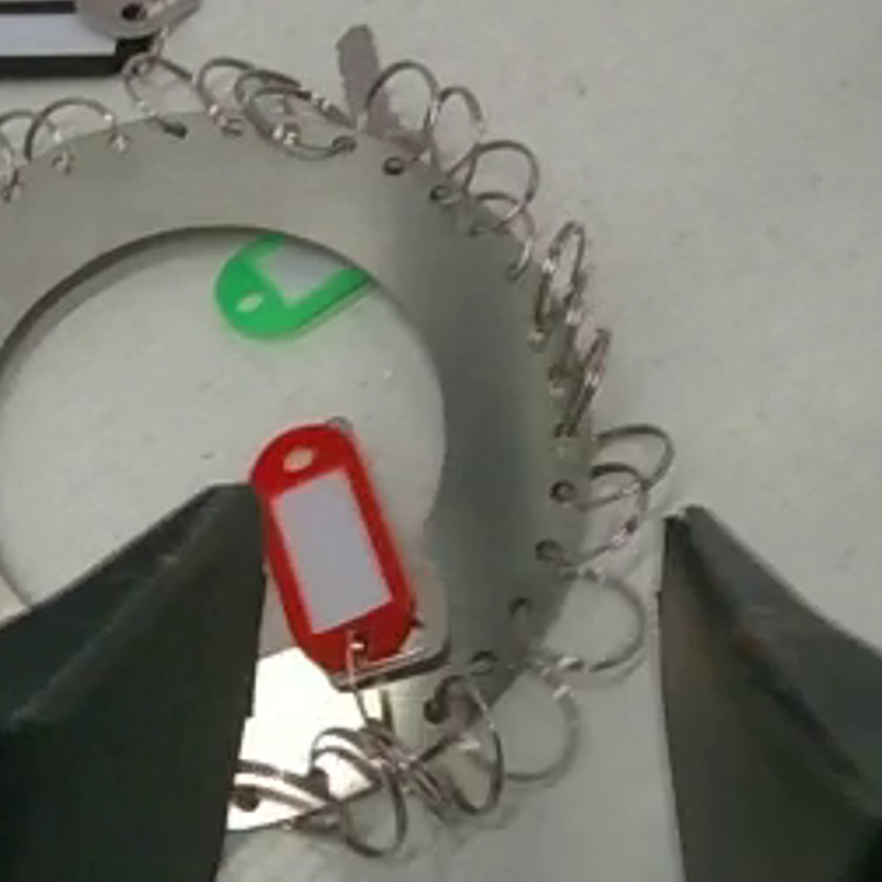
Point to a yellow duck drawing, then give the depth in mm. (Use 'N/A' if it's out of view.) N/A
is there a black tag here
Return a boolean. True
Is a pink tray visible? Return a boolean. False
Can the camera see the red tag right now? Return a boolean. True
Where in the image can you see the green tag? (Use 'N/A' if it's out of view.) x=288, y=285
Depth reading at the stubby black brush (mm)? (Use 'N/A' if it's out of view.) N/A
